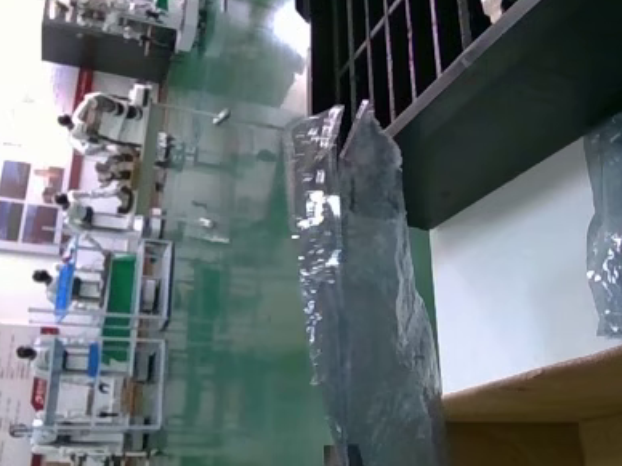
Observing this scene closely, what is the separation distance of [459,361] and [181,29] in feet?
20.865

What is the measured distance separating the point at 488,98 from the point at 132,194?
459.3cm

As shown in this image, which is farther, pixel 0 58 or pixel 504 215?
pixel 0 58

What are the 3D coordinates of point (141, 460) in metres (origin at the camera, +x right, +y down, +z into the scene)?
(-1.568, 2.115, 5.827)

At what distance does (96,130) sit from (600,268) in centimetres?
472.8

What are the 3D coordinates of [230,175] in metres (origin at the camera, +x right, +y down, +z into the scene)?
(-0.609, -0.434, 4.771)

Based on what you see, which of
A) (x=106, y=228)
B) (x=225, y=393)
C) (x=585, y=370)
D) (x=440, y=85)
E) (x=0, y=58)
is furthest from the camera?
(x=0, y=58)

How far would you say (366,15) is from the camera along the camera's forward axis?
64.0 cm

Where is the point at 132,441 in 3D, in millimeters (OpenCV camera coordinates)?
(-1706, 1993, 6003)

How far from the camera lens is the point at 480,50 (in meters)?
0.406

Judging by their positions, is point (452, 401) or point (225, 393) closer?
point (452, 401)

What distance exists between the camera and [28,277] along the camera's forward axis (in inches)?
267.10

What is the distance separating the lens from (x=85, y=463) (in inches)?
222.83

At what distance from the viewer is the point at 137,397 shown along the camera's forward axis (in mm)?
6099

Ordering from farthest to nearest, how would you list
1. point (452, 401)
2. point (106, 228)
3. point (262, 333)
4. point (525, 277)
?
point (106, 228)
point (262, 333)
point (525, 277)
point (452, 401)

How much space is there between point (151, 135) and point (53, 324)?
9.278 feet

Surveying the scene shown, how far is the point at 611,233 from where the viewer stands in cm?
46.2

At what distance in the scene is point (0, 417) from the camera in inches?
249.55

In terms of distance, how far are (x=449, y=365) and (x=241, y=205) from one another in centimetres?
382.3

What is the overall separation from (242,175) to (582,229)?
13.376 ft

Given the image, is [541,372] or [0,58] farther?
[0,58]

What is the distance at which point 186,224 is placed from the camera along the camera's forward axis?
605.9 centimetres

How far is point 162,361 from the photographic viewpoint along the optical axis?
6.071 meters
